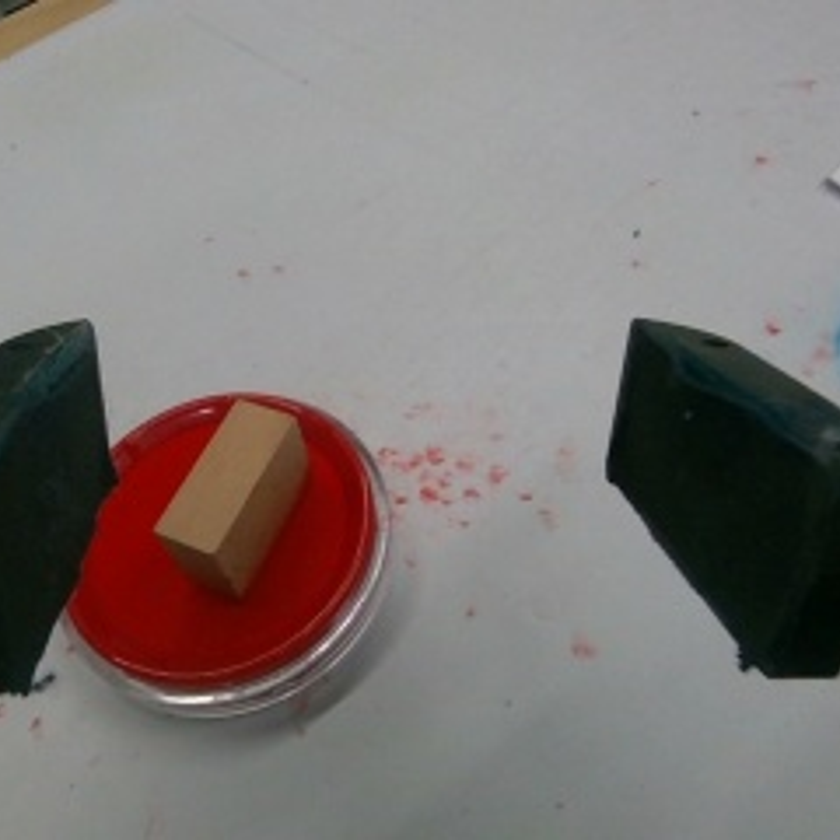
Prompt: In the real world, how long is the small wooden block? [millimeters] Tell me briefly.
Response: Judging from the image, the small wooden block is about 40 millimetres long.

